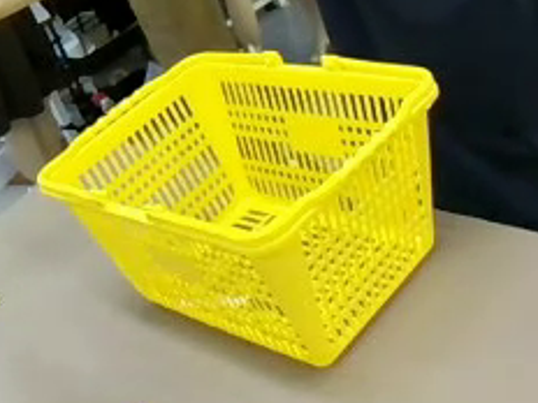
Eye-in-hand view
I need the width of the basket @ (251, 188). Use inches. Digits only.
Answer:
14.9
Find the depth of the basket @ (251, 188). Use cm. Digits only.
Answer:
99.7
